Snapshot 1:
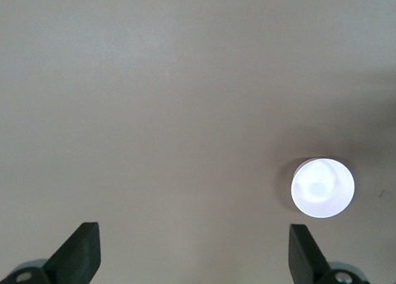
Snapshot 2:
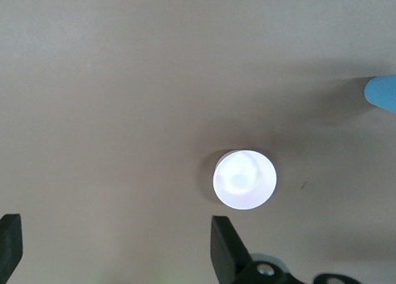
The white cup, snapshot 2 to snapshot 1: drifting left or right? right
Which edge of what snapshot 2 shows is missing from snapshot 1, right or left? right
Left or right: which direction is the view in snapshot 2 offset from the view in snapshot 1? right
